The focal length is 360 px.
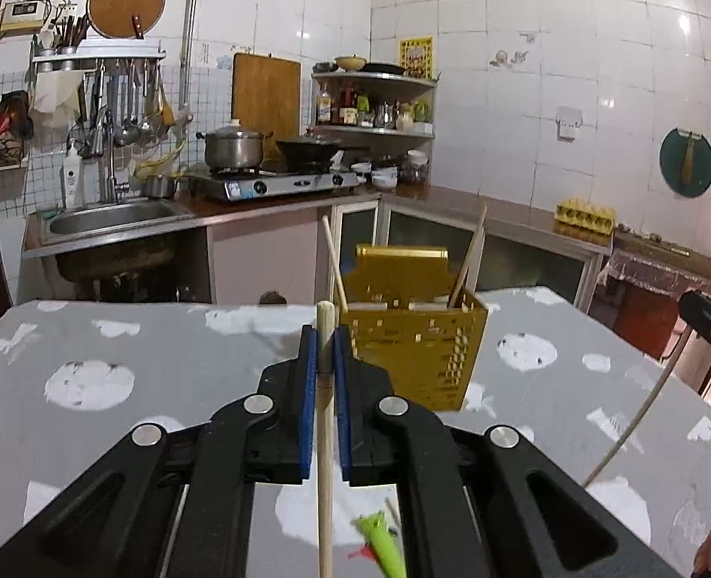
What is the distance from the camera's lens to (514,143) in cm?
170.6

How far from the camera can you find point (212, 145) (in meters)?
1.24

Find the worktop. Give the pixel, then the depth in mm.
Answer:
(35, 400), 269 mm

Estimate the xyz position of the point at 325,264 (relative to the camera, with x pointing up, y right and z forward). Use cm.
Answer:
(11.0, -13.3, 161.2)

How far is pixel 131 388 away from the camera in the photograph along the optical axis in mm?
345

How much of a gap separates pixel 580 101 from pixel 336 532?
1.98 meters

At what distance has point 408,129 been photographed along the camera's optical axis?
191.2cm

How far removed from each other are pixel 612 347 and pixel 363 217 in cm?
132.2

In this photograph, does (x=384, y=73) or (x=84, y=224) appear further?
(x=384, y=73)

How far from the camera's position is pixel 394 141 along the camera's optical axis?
210.7 cm

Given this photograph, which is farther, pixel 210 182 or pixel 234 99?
pixel 234 99

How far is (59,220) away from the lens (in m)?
0.92

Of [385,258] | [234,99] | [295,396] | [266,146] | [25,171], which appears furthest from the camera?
[266,146]

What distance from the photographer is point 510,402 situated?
1.307 feet

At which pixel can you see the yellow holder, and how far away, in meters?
(417, 342), 0.343 meters

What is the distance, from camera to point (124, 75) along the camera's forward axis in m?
1.03

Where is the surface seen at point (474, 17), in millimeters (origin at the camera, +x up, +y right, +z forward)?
(1538, 745, 1556)

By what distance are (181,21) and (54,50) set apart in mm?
623

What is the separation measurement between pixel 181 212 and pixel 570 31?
204.7cm
